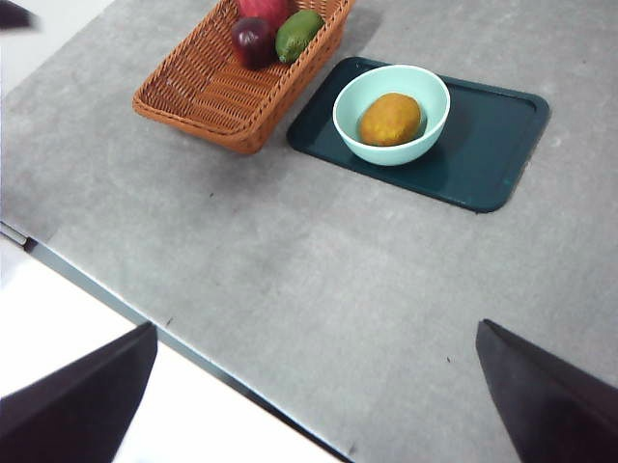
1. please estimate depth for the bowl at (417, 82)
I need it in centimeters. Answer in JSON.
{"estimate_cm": 47.5}
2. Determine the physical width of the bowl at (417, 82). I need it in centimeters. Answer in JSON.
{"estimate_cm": 12.0}
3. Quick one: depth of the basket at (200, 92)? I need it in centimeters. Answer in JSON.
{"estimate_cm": 60.5}
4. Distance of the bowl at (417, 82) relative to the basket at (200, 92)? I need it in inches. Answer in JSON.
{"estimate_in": 11.9}
